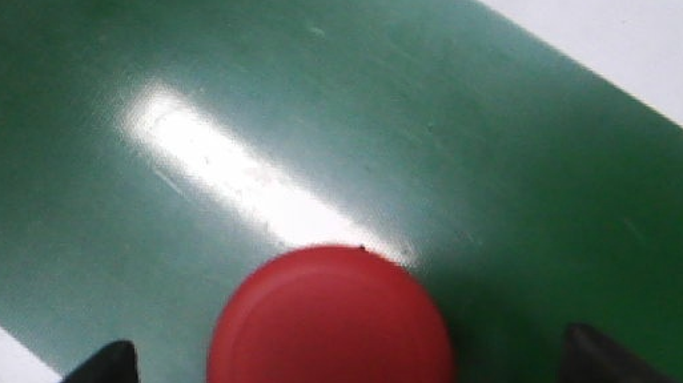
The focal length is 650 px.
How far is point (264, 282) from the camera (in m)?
0.118
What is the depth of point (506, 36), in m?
0.178
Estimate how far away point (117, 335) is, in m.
0.175
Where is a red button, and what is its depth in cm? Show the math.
Pixel: (330, 373)
Edges: (207, 376), (453, 376)
Apparent size = 453 - 207 = 246 px
Actual size ≈ 4.4 cm
Distance = focal length · actual size / apparent size = 650 · 4.4 / 246 = 11.6 cm
